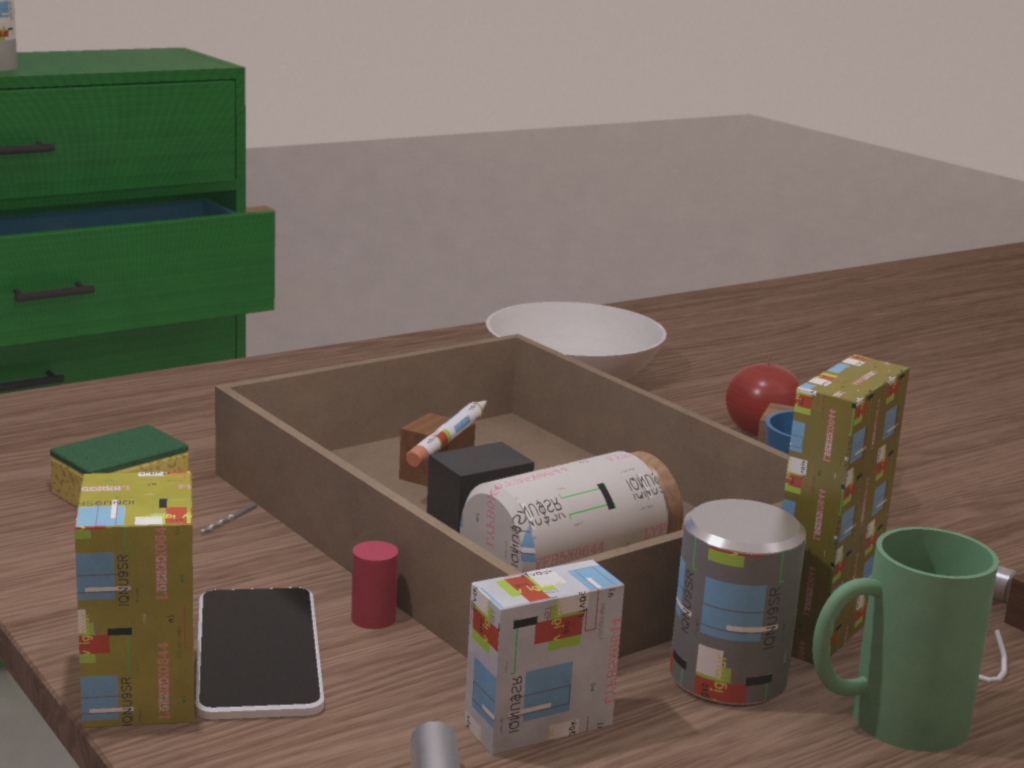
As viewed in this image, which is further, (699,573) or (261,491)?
(261,491)

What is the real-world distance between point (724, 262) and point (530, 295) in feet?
2.46

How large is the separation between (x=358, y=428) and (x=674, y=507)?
33.2 cm

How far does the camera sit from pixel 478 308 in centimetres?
408.6

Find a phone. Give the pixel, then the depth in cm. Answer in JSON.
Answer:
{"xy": [258, 655], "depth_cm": 97.5}

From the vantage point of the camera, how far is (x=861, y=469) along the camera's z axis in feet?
3.26

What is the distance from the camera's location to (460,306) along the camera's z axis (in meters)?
4.09

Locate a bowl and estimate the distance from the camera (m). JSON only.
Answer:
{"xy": [585, 333], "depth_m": 1.589}

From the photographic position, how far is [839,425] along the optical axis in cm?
96.7

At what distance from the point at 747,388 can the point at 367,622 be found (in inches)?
19.29

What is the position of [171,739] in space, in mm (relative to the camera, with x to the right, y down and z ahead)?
(-194, 203, 896)

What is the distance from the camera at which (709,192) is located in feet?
18.44

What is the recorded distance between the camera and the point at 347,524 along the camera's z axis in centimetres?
110.1

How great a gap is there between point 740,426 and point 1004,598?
346mm

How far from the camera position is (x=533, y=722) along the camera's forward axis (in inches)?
35.63

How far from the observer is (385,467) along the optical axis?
50.67 inches

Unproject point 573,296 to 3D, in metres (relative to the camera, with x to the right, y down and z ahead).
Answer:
(0.166, -0.236, 4.242)

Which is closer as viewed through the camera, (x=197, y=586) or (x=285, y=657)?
(x=285, y=657)

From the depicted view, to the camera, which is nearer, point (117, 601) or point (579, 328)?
point (117, 601)
